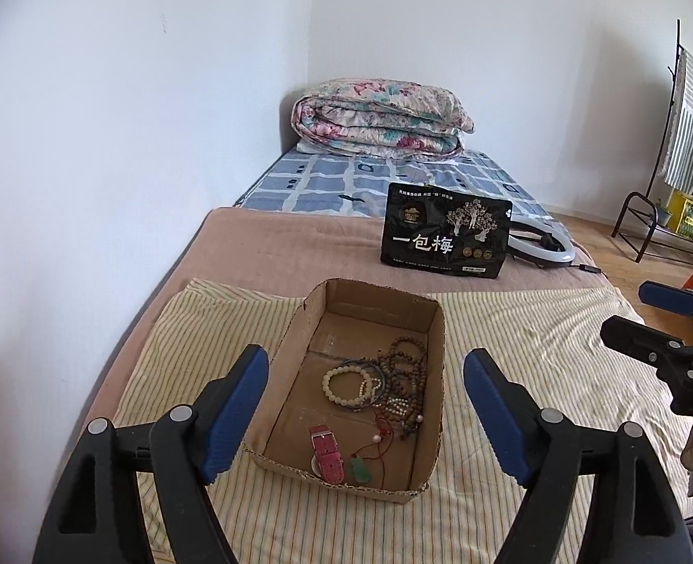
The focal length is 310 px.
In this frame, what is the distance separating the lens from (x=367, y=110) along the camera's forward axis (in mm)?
1092

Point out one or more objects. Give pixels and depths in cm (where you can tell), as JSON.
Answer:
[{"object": "yellow striped cloth", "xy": [530, 334], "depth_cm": 43.8}, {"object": "black printed bag", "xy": [446, 238], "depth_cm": 54.1}, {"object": "brown bead necklace", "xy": [405, 370]}, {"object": "folded floral quilt", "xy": [382, 118], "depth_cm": 111.4}, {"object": "red watch strap", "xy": [326, 452], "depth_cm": 24.2}, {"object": "green pendant", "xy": [361, 470], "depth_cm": 27.4}]

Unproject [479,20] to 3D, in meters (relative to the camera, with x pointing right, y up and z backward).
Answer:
(0.688, 1.380, -1.116)

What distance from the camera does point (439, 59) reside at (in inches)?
51.11

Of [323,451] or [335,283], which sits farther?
[335,283]

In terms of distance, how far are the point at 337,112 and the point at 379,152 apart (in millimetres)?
237

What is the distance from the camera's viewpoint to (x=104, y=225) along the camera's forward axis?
338 millimetres

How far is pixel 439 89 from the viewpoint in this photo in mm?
1056

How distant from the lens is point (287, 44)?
3.144ft

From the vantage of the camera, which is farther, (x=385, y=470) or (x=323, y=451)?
(x=385, y=470)

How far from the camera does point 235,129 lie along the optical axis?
72.5 cm

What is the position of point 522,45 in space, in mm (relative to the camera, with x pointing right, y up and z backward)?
(959, 1302, -1154)

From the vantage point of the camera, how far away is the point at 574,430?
0.065 m

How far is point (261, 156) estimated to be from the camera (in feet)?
3.194

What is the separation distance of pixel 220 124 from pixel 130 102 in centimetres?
33.1

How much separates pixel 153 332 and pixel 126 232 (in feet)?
0.518

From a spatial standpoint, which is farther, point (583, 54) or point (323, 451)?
point (583, 54)

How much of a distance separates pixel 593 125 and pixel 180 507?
2304 millimetres
